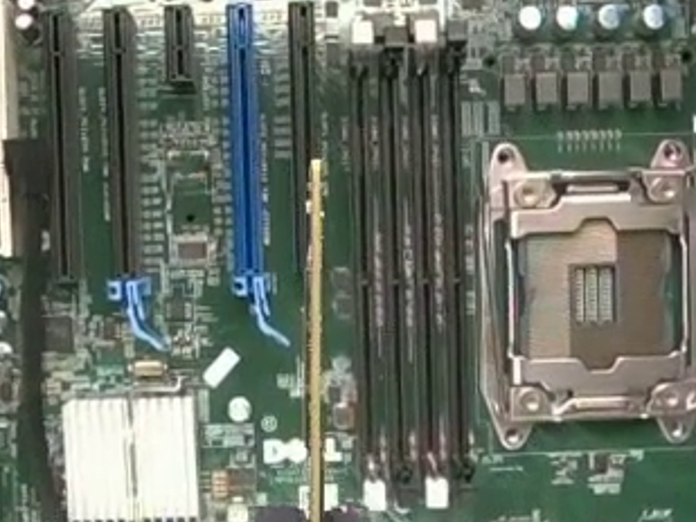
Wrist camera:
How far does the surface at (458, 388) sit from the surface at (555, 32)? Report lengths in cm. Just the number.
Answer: 12.5
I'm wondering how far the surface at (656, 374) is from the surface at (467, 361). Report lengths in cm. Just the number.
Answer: 6.4
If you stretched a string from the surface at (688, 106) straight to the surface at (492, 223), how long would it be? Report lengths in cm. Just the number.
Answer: 7.9
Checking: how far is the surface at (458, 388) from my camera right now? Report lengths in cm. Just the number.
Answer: 30.8
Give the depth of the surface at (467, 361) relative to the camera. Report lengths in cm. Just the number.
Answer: 30.8
